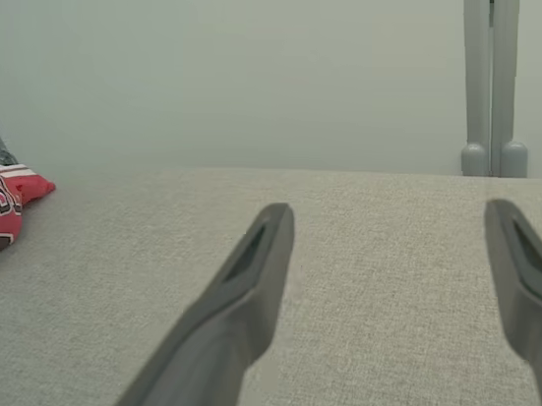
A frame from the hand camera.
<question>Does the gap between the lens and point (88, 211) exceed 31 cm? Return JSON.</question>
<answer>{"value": true}</answer>
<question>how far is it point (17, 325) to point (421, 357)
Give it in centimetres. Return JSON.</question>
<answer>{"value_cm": 27.8}</answer>
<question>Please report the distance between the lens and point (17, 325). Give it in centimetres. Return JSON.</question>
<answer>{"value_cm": 37.4}</answer>
